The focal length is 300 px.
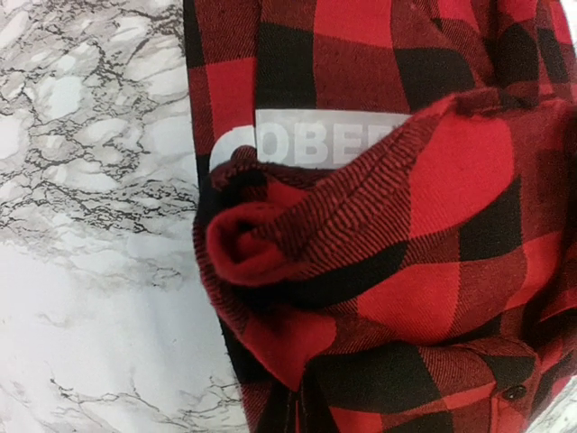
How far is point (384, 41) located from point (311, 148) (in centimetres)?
6.2

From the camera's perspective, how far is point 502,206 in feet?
0.325

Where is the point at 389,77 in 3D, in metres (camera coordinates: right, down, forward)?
(0.040, -0.060, 0.112)

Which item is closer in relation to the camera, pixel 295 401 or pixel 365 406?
pixel 295 401

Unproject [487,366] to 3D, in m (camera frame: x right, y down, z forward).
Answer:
(0.086, 0.064, 0.106)

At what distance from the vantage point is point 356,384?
0.341ft

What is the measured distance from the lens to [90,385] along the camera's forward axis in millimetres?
116

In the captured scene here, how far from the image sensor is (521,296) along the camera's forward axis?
0.369ft

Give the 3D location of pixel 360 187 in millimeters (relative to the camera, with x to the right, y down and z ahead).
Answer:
(17, -9, 79)

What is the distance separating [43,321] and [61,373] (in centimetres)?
3.0

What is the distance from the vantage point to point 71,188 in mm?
110

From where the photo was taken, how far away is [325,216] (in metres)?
0.081

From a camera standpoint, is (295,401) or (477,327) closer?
(295,401)

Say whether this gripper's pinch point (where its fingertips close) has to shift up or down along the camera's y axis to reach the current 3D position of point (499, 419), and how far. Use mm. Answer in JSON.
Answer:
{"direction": "down", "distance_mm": 52}

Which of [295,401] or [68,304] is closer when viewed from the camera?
[295,401]

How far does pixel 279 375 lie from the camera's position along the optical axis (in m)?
0.079

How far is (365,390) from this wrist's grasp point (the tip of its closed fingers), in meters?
0.031

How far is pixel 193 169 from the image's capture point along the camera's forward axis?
0.118m

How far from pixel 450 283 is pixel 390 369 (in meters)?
0.039

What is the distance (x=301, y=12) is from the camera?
0.320 feet

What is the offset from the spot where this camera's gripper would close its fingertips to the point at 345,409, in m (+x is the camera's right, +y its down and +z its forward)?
(0.020, 0.021, 0.011)

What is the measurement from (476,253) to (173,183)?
0.122 m

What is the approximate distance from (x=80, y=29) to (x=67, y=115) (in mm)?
47

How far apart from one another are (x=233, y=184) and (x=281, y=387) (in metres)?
0.063

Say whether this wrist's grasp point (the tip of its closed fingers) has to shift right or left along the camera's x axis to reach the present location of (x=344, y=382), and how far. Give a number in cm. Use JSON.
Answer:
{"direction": "right", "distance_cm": 1.8}
